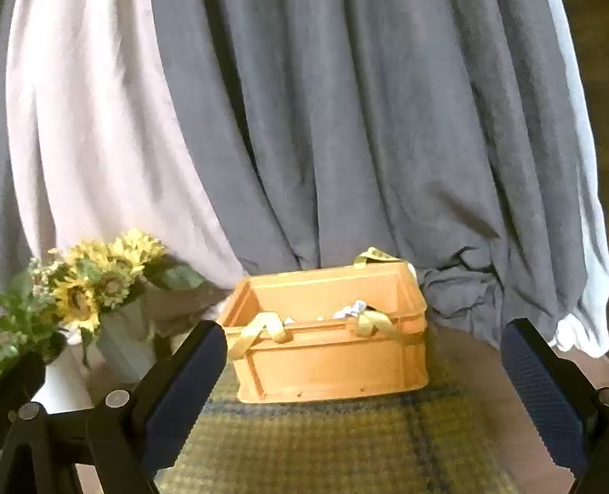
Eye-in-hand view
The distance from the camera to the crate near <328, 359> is 48.7 cm.
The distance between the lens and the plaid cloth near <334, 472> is 37.3 cm.
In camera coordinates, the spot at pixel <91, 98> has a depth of 59.0 cm.
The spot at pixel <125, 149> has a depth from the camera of 61.6 cm.
